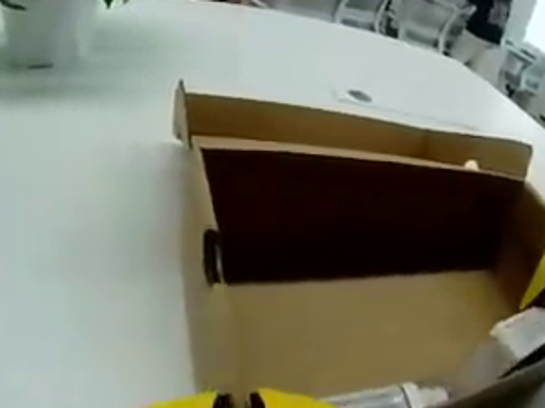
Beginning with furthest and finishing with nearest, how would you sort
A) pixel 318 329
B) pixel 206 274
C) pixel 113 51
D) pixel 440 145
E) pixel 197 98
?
pixel 113 51
pixel 440 145
pixel 197 98
pixel 318 329
pixel 206 274

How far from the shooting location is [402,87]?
68.9cm

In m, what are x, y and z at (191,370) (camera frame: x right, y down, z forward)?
(-0.044, 0.093, 0.196)

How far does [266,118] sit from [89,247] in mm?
203

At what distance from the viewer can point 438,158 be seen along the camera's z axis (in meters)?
0.414

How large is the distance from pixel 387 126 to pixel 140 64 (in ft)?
1.148

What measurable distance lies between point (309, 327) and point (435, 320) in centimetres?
9.8

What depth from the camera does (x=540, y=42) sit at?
4.234 m

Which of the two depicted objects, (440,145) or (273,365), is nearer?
(273,365)

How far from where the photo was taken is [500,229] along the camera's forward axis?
314mm

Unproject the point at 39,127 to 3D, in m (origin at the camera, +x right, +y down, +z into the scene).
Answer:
(-0.238, -0.082, 0.337)

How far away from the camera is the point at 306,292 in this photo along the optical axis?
0.243 m

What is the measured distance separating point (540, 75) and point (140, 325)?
17.208 ft

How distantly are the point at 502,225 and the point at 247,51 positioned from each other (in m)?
0.498

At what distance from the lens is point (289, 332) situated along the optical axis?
0.708 ft

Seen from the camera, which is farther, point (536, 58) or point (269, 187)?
point (536, 58)

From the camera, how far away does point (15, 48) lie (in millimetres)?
420

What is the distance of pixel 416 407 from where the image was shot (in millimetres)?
176

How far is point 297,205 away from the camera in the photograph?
0.234m

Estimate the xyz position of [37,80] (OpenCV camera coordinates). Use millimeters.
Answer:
(-303, -167, 416)

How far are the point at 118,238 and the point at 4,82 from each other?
1.114 feet

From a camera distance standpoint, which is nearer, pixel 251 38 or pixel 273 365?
pixel 273 365

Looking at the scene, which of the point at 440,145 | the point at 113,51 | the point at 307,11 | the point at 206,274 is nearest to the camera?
the point at 206,274
